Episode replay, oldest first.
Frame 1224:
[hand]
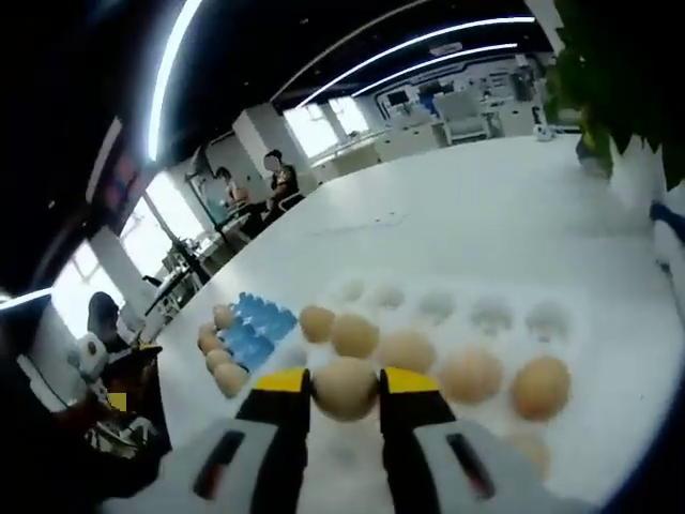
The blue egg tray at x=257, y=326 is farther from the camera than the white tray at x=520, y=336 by 18 centimetres.
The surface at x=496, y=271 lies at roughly 22 centimetres from the camera.
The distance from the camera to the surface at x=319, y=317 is 22 centimetres.
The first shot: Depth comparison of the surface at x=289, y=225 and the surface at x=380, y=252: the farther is the surface at x=289, y=225.
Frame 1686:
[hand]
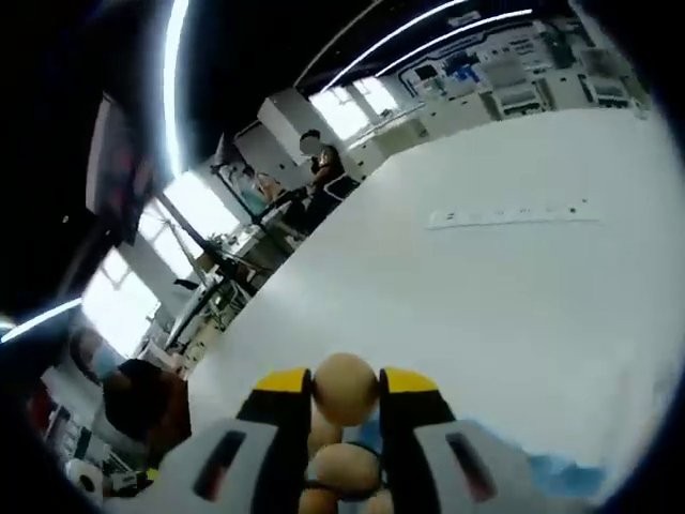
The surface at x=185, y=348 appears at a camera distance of 326 centimetres.
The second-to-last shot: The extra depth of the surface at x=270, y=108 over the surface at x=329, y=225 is 316 centimetres.
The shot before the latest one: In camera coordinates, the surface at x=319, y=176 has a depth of 346 centimetres.
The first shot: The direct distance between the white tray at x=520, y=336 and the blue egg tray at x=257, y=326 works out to 32 centimetres.
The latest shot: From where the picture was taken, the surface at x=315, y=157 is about 210 centimetres away.
